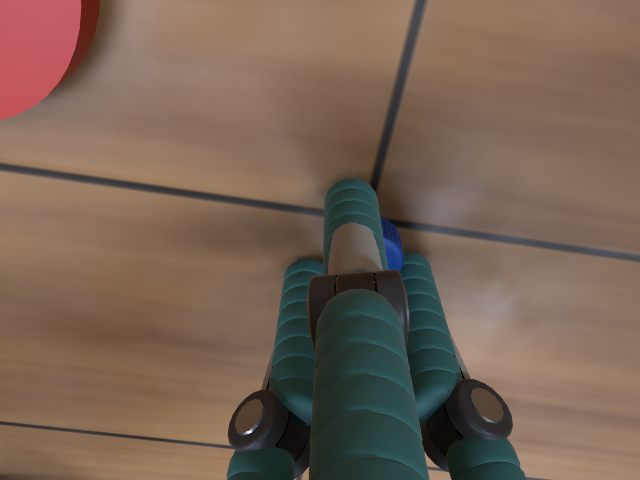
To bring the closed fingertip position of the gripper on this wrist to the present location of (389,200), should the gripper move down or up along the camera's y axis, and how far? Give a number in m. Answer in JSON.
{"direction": "up", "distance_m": 0.020}

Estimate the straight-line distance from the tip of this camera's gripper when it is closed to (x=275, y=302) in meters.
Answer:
0.035

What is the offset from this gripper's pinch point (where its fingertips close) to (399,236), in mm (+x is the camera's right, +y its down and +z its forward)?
(12, -10, 3)

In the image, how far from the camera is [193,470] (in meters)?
0.216

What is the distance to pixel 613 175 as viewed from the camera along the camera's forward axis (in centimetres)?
12.7

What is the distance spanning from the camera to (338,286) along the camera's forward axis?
0.273ft

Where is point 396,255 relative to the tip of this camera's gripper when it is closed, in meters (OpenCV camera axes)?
(0.010, -0.005, -0.002)

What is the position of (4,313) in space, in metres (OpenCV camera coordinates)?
(-0.102, 0.024, 0.161)

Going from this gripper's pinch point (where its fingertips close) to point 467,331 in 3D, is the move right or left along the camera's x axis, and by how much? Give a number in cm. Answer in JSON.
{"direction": "right", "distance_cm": 3.8}

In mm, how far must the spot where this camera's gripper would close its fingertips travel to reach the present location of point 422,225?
23

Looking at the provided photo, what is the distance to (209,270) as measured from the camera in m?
0.148

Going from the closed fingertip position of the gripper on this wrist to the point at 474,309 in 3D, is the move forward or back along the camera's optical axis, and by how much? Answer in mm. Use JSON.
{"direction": "forward", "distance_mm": 23}

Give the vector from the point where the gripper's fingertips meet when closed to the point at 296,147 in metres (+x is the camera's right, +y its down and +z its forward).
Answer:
(-0.015, -0.032, -0.008)

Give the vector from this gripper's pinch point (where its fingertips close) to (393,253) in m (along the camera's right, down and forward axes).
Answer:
(0.010, -0.006, -0.002)

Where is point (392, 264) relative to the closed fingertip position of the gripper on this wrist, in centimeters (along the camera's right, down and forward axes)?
(1.0, -0.3, 0.0)

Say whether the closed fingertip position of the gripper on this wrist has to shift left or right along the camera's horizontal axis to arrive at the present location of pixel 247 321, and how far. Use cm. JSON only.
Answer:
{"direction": "left", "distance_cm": 3.3}

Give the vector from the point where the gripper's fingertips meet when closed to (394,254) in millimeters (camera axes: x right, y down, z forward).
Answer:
(10, -6, -2)
